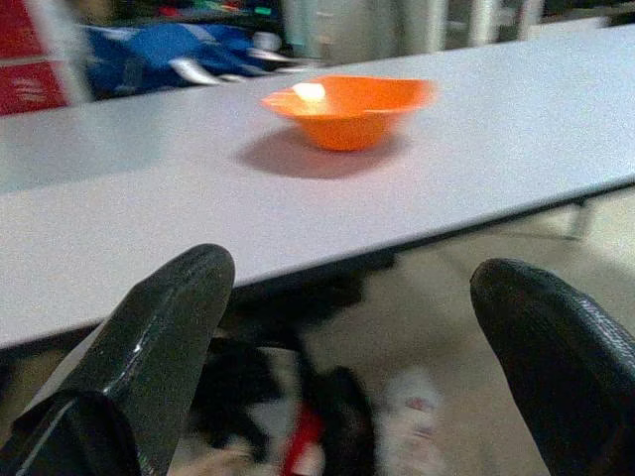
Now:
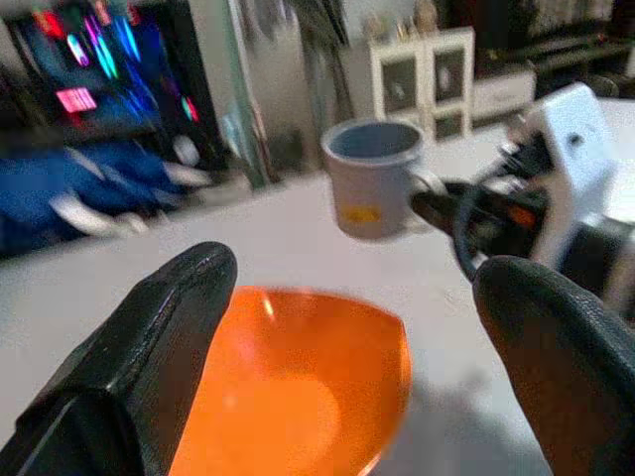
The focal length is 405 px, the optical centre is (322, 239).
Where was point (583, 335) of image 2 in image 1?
on the gripper
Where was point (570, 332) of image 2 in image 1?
on the gripper
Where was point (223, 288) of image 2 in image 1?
on the gripper
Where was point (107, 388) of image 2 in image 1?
on the gripper
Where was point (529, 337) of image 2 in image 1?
on the gripper
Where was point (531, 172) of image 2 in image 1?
out of view
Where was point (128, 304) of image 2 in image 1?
on the gripper
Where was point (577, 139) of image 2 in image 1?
out of view
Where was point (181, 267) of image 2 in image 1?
on the gripper
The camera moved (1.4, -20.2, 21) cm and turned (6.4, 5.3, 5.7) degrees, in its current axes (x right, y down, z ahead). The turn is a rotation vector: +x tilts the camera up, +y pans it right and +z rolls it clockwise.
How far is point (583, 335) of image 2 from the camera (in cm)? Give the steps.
In image 1: it moves with the camera, so can't triangulate
Depth by eye ≈ 6.5 cm
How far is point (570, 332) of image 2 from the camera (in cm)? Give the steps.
In image 1: it moves with the camera, so can't triangulate
Depth by eye ≈ 6.8 cm
